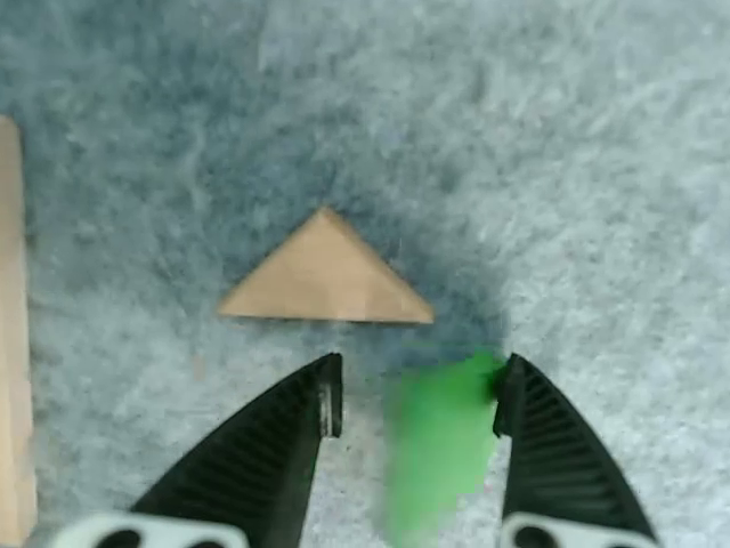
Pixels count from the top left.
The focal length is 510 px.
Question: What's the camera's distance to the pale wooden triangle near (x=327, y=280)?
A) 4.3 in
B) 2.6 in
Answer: A

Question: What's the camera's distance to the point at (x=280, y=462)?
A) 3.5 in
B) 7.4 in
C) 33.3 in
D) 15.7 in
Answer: A

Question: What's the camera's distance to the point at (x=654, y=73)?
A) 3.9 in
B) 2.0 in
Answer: A

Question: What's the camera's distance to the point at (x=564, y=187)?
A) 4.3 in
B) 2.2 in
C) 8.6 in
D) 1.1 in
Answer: A

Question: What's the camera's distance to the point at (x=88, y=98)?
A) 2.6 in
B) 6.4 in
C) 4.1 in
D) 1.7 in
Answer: C

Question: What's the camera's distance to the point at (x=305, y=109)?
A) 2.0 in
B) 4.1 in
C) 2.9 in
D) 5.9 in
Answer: B

